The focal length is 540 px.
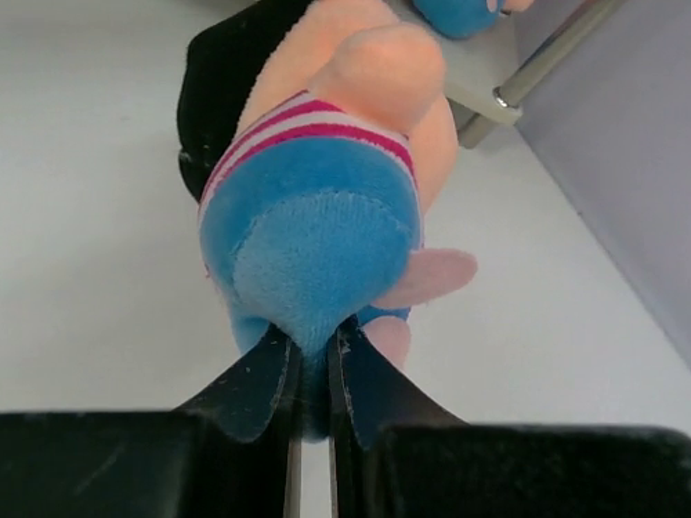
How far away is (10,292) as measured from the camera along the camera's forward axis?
0.300m

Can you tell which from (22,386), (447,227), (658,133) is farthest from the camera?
(658,133)

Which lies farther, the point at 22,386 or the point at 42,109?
the point at 42,109

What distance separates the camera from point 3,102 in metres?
0.350

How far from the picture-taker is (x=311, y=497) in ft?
0.369

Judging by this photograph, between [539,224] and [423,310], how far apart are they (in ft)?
0.675

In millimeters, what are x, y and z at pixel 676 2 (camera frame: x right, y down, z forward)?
(310, -241, 501)

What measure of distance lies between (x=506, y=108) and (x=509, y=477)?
52.7cm

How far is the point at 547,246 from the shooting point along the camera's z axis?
554 mm

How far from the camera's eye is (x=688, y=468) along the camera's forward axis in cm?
3.4

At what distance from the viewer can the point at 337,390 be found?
88 mm

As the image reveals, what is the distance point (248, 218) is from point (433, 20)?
46.0cm

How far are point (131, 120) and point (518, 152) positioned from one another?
0.418m

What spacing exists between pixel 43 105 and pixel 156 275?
0.147 metres

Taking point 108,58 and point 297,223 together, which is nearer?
point 297,223

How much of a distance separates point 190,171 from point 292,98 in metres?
0.081

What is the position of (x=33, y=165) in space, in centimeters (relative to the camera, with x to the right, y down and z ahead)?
(-20.2, -6.1, 34.0)

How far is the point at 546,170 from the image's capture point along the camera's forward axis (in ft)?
2.058

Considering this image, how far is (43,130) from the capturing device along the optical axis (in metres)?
0.355

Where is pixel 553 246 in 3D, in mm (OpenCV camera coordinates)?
(213, -13, 560)

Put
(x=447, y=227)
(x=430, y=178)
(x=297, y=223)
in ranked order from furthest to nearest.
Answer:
(x=447, y=227) → (x=430, y=178) → (x=297, y=223)

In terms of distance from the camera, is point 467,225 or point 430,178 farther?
point 467,225

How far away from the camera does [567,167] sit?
628 mm
